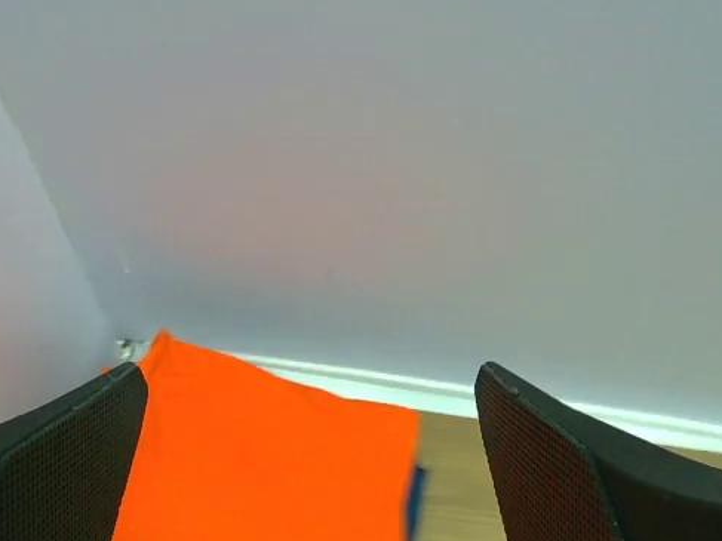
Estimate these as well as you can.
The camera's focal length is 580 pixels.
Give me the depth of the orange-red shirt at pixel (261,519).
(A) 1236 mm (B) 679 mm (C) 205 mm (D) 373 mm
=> D
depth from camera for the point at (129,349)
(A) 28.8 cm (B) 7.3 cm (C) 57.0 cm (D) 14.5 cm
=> C
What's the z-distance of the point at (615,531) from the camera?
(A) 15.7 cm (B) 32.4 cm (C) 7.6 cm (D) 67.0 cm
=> C
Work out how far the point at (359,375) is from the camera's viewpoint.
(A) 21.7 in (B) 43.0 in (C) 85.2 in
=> A
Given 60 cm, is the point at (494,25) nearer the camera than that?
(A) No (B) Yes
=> B
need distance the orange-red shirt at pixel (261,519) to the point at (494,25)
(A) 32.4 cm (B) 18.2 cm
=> A
